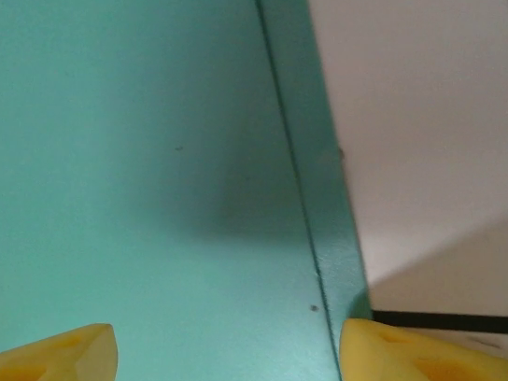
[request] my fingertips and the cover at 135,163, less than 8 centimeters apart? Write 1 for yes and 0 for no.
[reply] 1
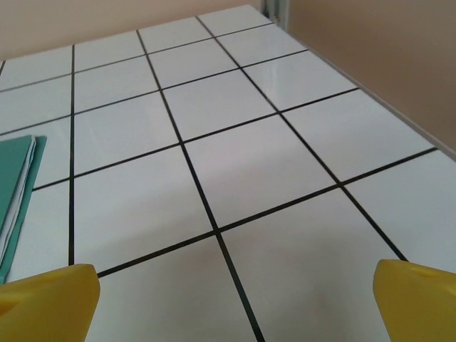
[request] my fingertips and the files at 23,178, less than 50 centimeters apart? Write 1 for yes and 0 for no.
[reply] 1
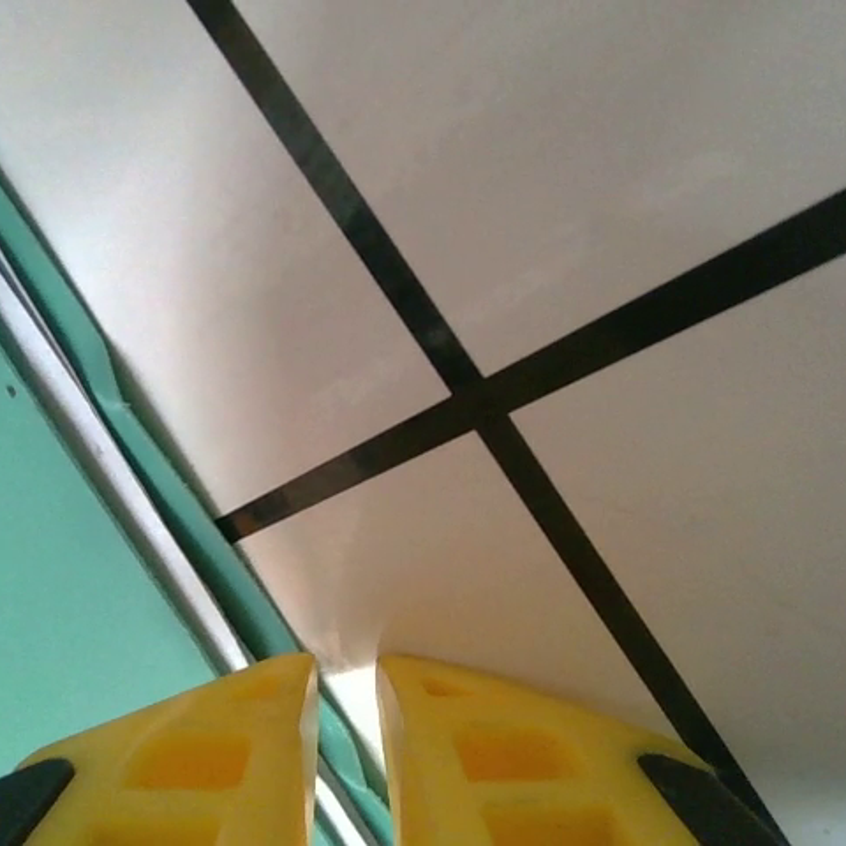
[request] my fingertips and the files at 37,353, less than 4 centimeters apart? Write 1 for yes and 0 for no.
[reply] 0
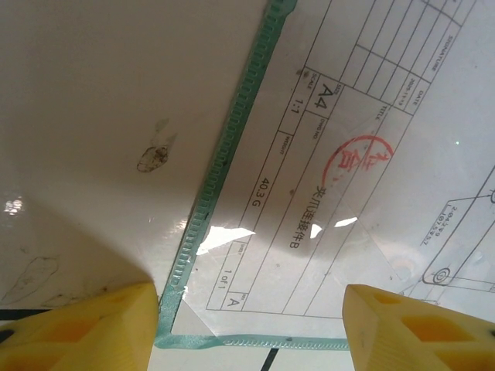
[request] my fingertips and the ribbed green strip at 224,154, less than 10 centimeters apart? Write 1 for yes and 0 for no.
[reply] 1
